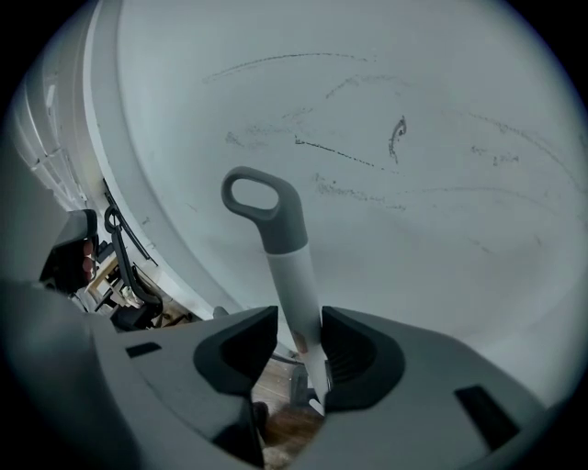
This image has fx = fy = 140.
Query: What's the distance to the spot at [323, 151] from the camera position?
Result: roughly 69 mm
Query: Which is more close to camera, the spot at [327, 267] or the spot at [329, 219]?
Result: the spot at [329, 219]
Query: Determine whether the spot at [248, 251] is positioned at a distance of less than 300 mm from the camera.
Result: yes
Query: how far is it the spot at [329, 219] to the spot at [327, 267]
Result: roughly 50 mm
Query: What's the distance from my viewpoint to the spot at [197, 136]?
Result: roughly 82 mm
Query: How far from the spot at [261, 132] is the spot at [248, 251]?
Result: roughly 115 mm
Query: the depth at the spot at [262, 120]?
Result: roughly 66 mm
